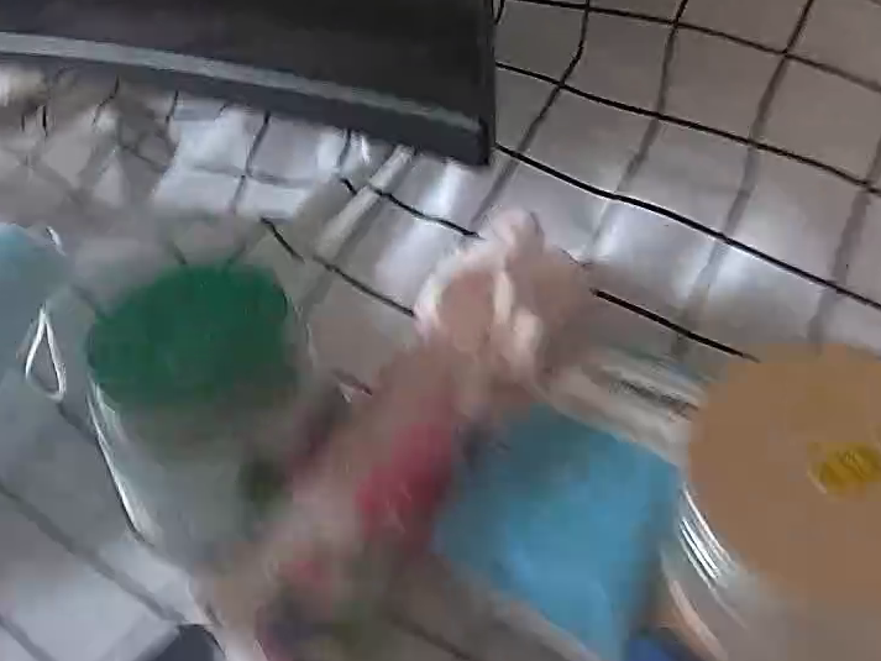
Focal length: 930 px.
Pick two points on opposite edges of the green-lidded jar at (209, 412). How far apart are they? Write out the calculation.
True span ≈ 6.4 cm
Edges: (101, 444), (312, 382)
Span in the image = √((312 − 101)² + (444 − 382)²) = 220 px
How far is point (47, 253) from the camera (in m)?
0.286
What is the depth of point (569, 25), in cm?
35.8
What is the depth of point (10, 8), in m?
0.396
